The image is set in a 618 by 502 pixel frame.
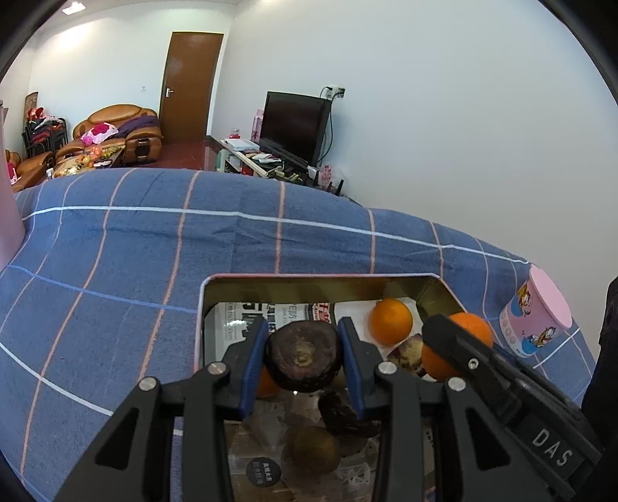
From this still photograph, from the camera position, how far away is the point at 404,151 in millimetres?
1003

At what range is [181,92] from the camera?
268.0 centimetres

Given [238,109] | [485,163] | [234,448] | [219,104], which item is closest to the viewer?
[234,448]

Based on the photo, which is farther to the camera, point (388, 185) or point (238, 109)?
point (238, 109)

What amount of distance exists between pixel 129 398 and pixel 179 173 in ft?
0.706

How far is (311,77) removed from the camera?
135.3 cm

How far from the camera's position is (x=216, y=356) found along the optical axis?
5.55 inches

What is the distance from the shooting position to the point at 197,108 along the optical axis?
3.053 m

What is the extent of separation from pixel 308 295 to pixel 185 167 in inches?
113.79

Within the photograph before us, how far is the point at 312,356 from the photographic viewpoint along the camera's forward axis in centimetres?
9.9

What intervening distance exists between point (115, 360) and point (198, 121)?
14.173 feet

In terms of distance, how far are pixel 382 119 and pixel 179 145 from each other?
3418mm

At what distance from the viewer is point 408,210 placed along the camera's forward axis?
3.521 ft

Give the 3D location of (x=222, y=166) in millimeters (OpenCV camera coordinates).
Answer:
(-773, -952, 2071)

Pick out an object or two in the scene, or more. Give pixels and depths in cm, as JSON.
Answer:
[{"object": "gold tin", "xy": [309, 284], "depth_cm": 16.6}, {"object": "dark purple fruit", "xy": [303, 357], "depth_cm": 9.8}]

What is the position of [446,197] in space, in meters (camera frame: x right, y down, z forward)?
(0.648, -0.302, 0.892)

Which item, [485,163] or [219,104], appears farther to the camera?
[219,104]

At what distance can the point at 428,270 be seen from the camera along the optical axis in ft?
0.746
